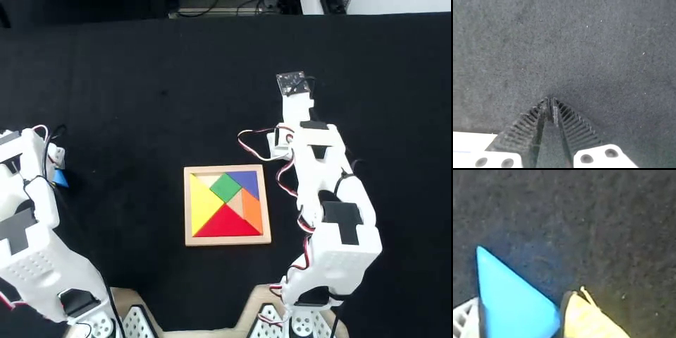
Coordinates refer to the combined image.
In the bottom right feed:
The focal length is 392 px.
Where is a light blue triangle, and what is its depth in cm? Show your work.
Location: (510, 317)
Endpoints: (480, 321), (559, 314)
Size in pixels = √((559 − 480)² + (321 − 314)²) = 79 px
Physical size ≈ 2.3 cm
Depth = focal length × physical size ÷ size in pixels = 392 × 2.3 ÷ 79 = 11.4 cm
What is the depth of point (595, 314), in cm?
11.2
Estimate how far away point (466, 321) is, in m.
0.11
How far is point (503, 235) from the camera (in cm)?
10.7
